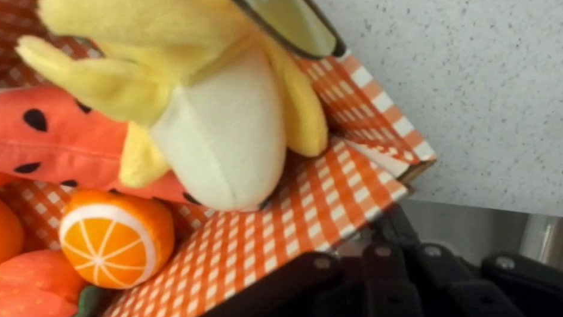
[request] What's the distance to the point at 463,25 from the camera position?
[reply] 22.4 centimetres
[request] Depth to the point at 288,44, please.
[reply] 11.4 centimetres
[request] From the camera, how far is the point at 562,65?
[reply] 22.3 centimetres
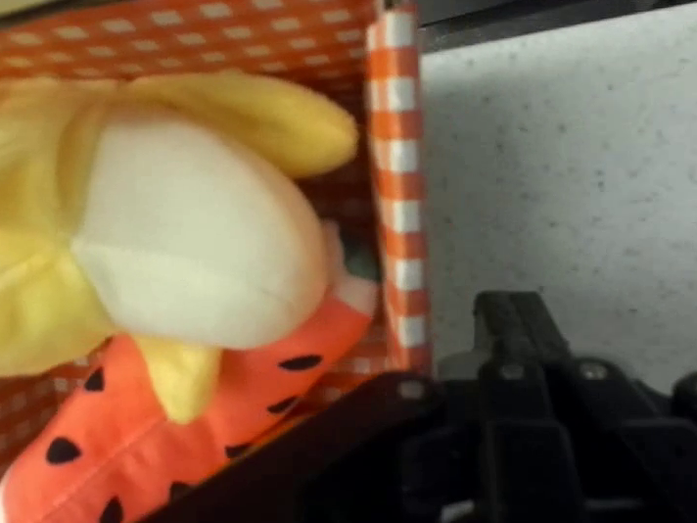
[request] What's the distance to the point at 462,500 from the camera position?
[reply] 12.8 centimetres
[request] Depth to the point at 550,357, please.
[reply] 13.5 centimetres
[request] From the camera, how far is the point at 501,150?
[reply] 21.7 centimetres
